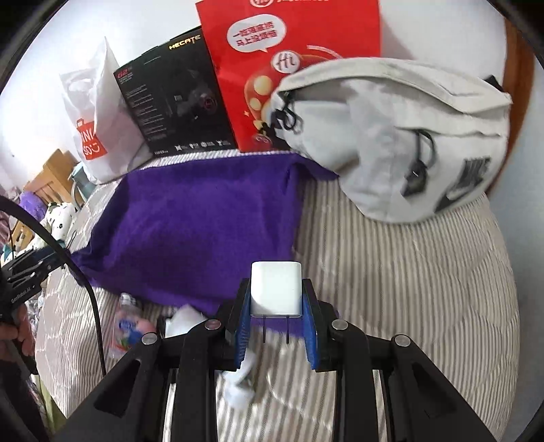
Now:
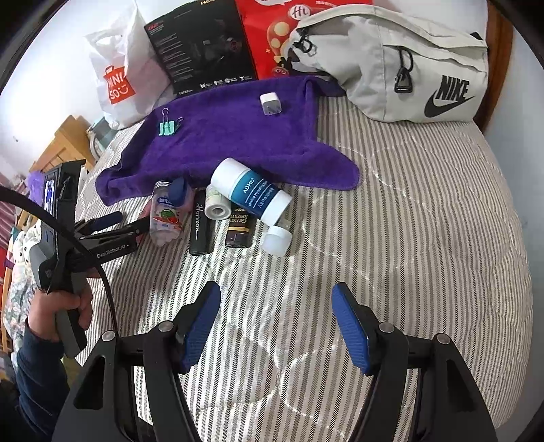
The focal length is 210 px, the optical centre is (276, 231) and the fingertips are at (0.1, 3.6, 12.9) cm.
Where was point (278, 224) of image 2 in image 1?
[240, 386]
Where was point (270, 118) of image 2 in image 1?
[244, 217]
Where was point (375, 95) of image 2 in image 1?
[376, 197]
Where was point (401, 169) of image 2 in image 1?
[393, 300]
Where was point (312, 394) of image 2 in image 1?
out of view
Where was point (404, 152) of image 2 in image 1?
[401, 271]
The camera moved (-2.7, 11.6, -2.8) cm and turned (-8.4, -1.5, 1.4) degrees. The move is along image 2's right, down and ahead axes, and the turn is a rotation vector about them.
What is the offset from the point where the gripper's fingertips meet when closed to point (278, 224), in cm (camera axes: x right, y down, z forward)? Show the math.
Match in image 1: (240, 386)
Lens distortion: too large to triangulate
Estimated depth ≈ 19.3 cm
Right of the camera = (x − centre x) × depth ÷ focal length = (278 − 276) × 19.3 ÷ 210 = 0.2 cm
Down from the camera = (y − centre y) × depth ÷ focal length = (224 − 231) × 19.3 ÷ 210 = -0.6 cm
From the fingertips = (right, down, depth) − fingertips = (0.2, -0.6, 19.3) − (0.1, 3.6, 12.9) = (0.1, -4.2, 6.4) cm
Between the fingers? no
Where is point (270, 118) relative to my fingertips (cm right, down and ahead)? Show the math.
Match in image 1: (244, 217)
Lens distortion: too large to triangulate
Estimated depth ≈ 28.5 cm
Right of the camera ≈ -0.9 cm
Down from the camera ≈ -17.2 cm
From the fingertips = (right, down, depth) − fingertips = (-0.9, -17.2, 28.5) − (0.1, 3.6, 12.9) = (-1.0, -20.8, 15.6) cm
Between the fingers? no
